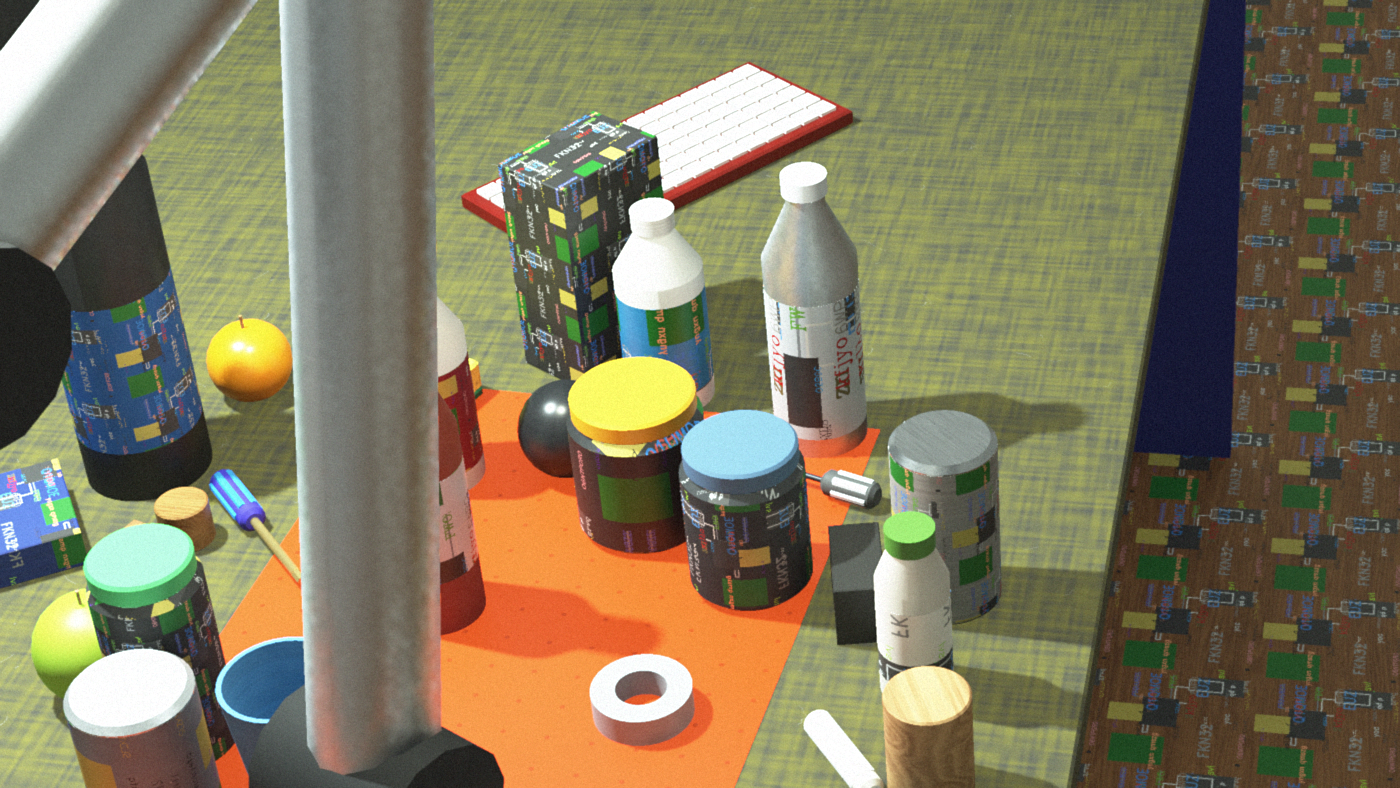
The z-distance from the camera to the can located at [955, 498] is 1.6 m.
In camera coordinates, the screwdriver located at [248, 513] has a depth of 1.8 m.
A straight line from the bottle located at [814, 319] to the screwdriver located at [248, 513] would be 0.4 m long.
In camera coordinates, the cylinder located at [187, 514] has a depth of 1.8 m.
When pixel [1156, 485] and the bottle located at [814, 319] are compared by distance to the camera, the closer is the bottle located at [814, 319].
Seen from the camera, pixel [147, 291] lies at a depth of 1.8 m.
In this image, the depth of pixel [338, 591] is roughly 1.4 m.
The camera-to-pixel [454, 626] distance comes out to 1.7 m.
